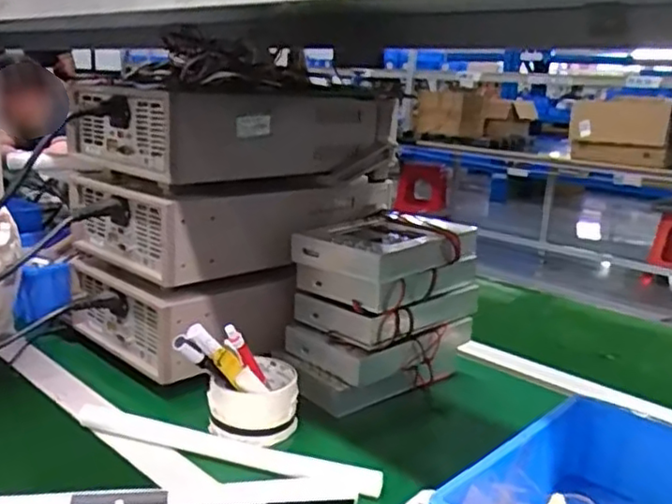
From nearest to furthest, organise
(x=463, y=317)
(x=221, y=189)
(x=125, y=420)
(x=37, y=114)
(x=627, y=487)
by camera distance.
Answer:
(x=627, y=487), (x=125, y=420), (x=221, y=189), (x=463, y=317), (x=37, y=114)

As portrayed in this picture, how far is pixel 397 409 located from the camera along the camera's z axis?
75.6cm

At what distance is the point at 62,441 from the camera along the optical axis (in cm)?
62.4

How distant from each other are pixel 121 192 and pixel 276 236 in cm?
18.0

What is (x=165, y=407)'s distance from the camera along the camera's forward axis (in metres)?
0.72

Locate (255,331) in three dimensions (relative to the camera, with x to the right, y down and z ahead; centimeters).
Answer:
(-9.4, 9.2, 77.2)

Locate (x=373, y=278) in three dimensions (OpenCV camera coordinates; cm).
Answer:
(3.7, 2.7, 66.4)

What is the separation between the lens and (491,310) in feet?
3.68

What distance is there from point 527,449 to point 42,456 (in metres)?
0.43

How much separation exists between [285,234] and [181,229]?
0.444 ft

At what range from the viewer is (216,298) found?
2.401 feet

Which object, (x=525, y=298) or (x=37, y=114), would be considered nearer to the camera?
(x=525, y=298)

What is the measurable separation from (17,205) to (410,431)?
103.9 cm

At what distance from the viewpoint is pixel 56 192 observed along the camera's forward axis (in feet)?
5.18

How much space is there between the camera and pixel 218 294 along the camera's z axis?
73.4 centimetres

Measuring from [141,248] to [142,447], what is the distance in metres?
0.23

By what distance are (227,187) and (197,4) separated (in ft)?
0.76

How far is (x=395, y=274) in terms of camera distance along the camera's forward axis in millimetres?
694

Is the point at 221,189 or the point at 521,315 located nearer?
the point at 221,189

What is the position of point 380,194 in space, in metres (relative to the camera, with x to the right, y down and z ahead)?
(0.061, -0.080, 0.920)

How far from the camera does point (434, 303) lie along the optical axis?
77.1cm

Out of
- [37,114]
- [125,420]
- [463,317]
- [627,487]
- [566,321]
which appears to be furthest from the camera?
[37,114]

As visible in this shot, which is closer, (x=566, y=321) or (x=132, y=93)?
(x=132, y=93)
